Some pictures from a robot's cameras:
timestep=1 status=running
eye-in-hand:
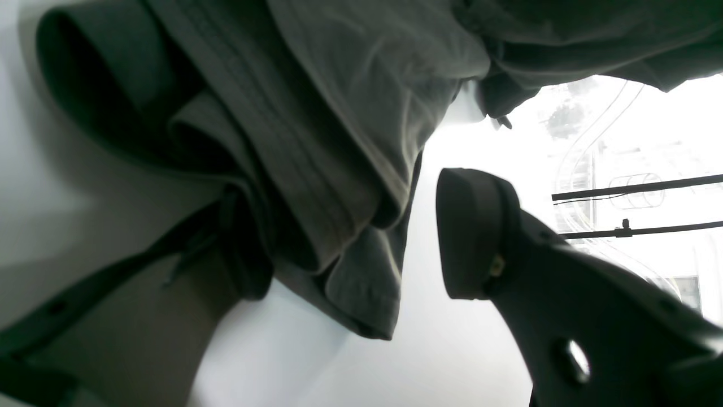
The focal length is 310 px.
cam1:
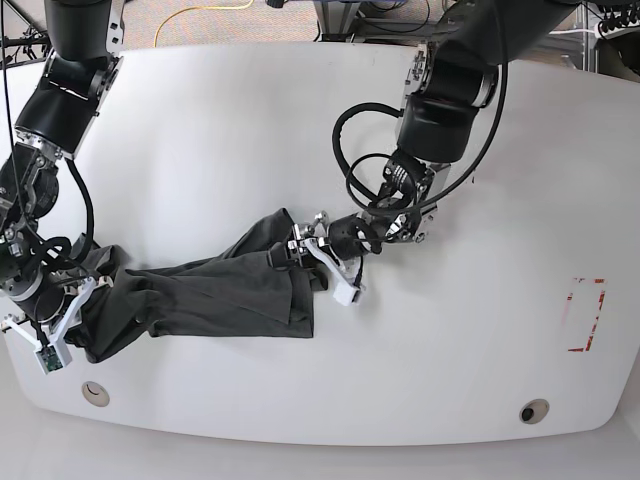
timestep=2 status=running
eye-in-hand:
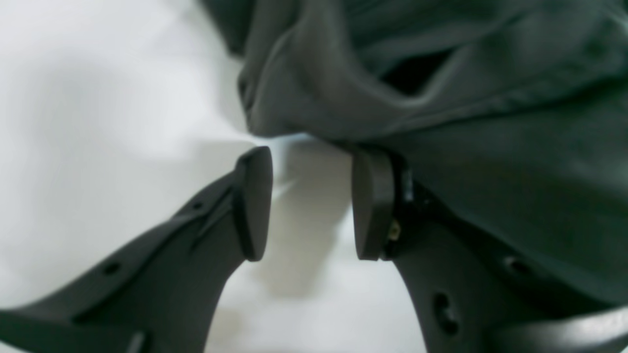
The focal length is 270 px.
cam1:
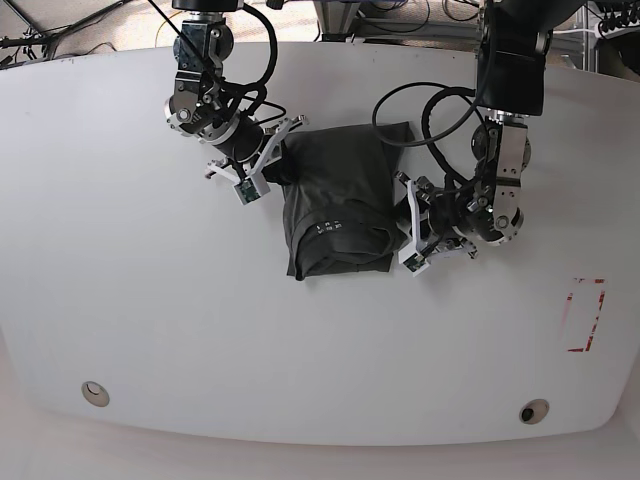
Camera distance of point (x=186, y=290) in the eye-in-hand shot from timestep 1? 7.0 centimetres
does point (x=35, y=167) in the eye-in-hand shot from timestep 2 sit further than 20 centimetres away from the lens no
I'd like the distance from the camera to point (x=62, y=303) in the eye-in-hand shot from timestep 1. 5.2 centimetres
